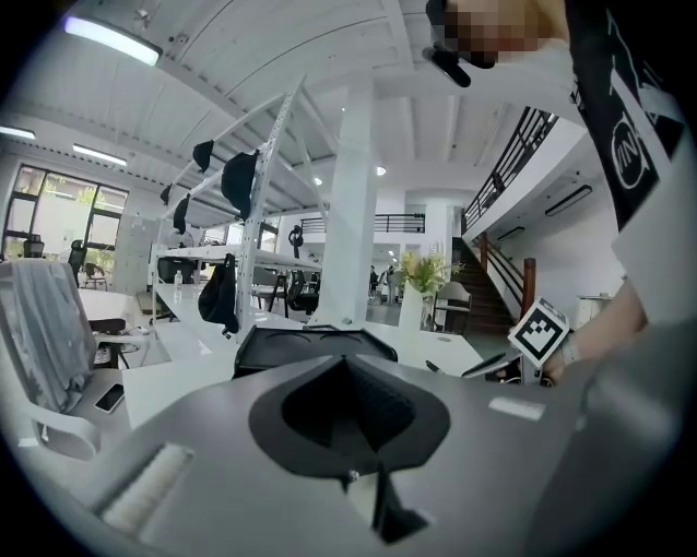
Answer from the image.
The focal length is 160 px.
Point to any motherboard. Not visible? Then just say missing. missing
